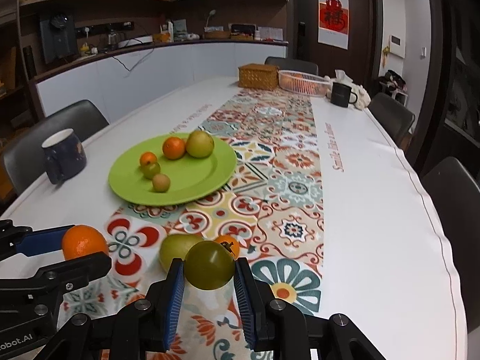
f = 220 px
Which side edge of the image is the dark blue mug located at x=63, y=156 not nearer to than the small green fruit located at x=209, y=264, right or left?

right

Is the small green fruit located at x=209, y=264 more likely than the dark blue mug located at x=63, y=156 to fit entirely within the robot hand?

yes

Making a two-panel strip of the dark blue mug located at x=63, y=156 and the black mug located at x=341, y=94 arranged as they are in the photo, which panel goes on the left, the dark blue mug located at x=63, y=156 or the black mug located at x=341, y=94?

the dark blue mug

